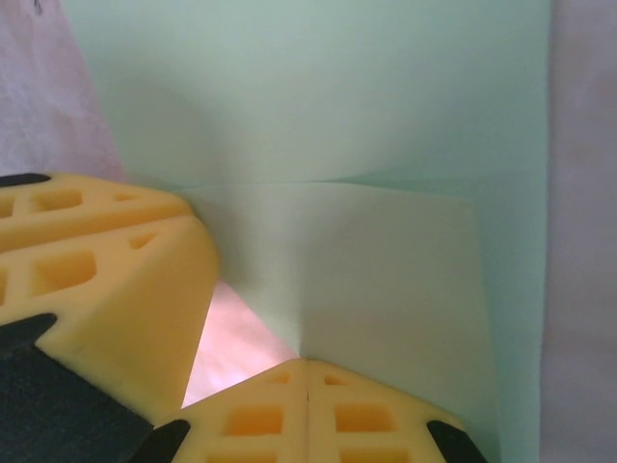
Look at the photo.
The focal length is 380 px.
In camera coordinates, the surface at (320, 117) has a depth of 6.7 cm.
Along the camera's viewing axis, the surface at (509, 145) is 5.4 cm out.
The distance from the camera to the surface at (388, 434) is 6.0 cm.
When the surface at (54, 337) and the surface at (214, 281) are compared by distance to the camera, the closer is the surface at (54, 337).
From the viewpoint of this photo, the surface at (93, 141) is 10.4 cm away.
